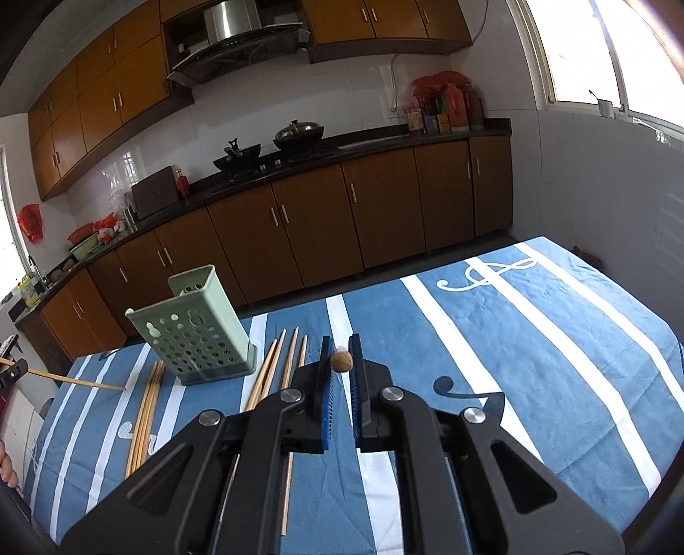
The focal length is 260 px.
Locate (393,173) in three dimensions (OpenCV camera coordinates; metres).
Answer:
(0.284, -0.571, 1.362)

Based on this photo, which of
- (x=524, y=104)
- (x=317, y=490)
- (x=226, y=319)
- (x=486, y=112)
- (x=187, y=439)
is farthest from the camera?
(x=486, y=112)

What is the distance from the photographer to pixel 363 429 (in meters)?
0.062

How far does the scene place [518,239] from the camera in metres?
1.621

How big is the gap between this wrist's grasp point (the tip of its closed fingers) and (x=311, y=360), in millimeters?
217

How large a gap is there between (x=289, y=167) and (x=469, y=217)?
45.73 inches

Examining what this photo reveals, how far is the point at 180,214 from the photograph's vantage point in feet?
4.125

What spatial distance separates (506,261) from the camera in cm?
42.2

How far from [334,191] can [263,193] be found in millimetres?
379

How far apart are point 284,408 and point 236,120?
202.4cm

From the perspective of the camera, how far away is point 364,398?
0.072 meters

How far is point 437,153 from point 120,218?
2.423 metres

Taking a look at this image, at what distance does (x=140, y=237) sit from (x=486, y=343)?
1740 mm

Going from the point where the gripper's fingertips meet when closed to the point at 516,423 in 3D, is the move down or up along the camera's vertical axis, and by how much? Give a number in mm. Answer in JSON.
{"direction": "down", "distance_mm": 106}

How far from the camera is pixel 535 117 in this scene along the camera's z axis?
40.34 inches

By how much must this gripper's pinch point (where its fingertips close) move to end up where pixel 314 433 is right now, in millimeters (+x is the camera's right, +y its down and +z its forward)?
(-8, 4, -69)

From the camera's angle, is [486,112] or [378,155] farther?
[486,112]

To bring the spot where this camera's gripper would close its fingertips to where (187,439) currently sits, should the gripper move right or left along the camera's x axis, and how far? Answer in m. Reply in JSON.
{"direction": "left", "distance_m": 0.040}

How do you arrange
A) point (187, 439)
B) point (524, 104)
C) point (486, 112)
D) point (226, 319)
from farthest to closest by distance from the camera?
point (486, 112) → point (524, 104) → point (226, 319) → point (187, 439)

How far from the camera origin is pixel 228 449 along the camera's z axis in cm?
5.4

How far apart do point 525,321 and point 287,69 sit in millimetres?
2020

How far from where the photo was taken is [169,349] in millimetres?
288

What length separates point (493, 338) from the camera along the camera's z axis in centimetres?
29.0

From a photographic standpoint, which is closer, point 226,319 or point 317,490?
point 317,490

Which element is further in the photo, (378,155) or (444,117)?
(444,117)

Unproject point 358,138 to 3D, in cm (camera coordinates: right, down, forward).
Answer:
(12.6, -102.0, 174.8)

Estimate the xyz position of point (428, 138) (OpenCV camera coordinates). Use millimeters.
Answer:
(499, -800, 1308)
